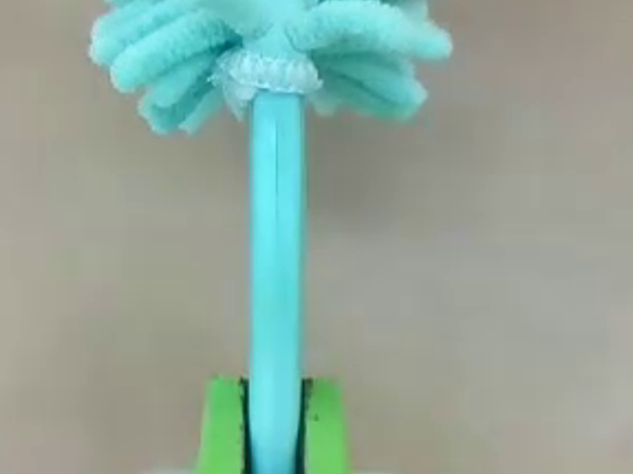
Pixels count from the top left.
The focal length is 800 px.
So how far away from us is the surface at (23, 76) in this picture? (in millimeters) Approximately 471 millimeters.
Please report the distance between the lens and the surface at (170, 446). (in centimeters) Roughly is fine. Approximately 46 centimeters.
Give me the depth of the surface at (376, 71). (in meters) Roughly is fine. Approximately 0.13 meters.
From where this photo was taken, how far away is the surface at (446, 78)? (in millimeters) Approximately 455 millimeters.
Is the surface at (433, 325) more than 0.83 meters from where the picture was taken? No.
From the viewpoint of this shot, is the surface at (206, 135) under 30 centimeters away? No.
